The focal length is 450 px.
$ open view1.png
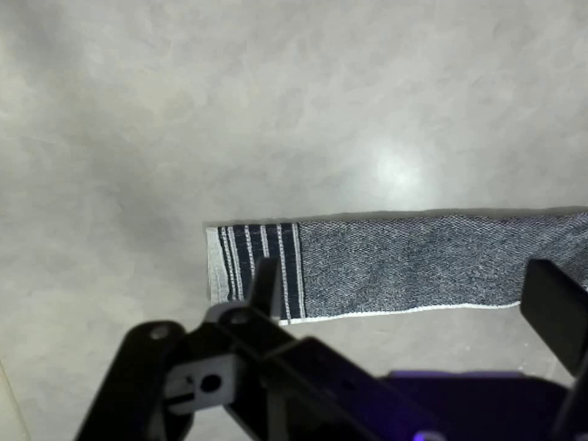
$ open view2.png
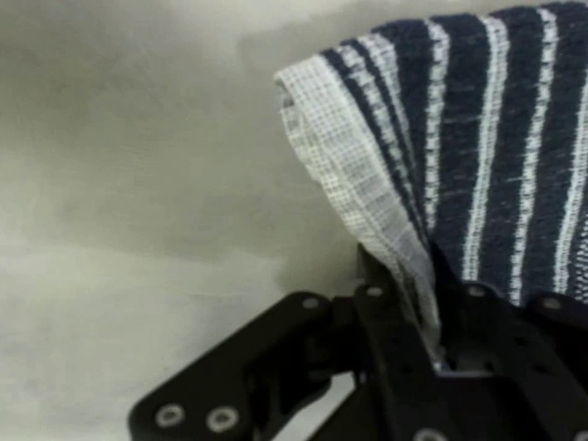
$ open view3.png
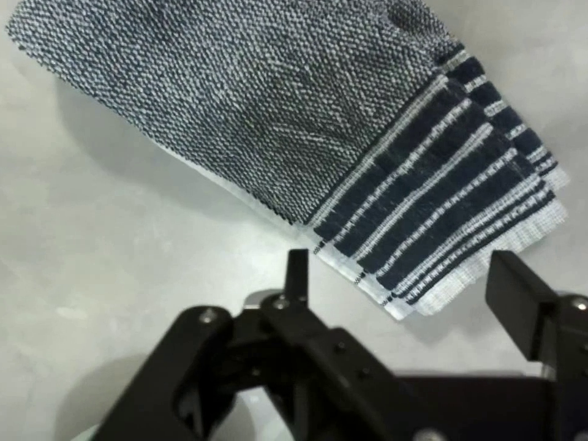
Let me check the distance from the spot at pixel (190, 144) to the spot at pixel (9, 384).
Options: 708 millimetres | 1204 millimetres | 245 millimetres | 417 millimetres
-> 245 millimetres
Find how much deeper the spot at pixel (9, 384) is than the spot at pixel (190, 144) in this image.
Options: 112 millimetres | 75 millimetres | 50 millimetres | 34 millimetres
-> 75 millimetres
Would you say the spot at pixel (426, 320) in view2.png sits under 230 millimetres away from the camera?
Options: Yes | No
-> Yes
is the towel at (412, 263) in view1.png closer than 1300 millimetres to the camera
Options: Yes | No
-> Yes
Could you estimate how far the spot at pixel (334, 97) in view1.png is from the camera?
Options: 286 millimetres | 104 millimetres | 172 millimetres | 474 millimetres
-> 474 millimetres
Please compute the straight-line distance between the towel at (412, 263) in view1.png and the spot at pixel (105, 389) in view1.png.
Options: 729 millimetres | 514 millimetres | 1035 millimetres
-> 514 millimetres
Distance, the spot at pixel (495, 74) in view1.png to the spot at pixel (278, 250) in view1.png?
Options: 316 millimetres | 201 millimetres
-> 316 millimetres
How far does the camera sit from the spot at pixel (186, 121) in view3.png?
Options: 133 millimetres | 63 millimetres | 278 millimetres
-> 278 millimetres
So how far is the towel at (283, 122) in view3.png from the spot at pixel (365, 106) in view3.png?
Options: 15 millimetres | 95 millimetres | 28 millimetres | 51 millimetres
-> 51 millimetres
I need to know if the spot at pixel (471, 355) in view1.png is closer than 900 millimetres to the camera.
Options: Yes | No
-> Yes
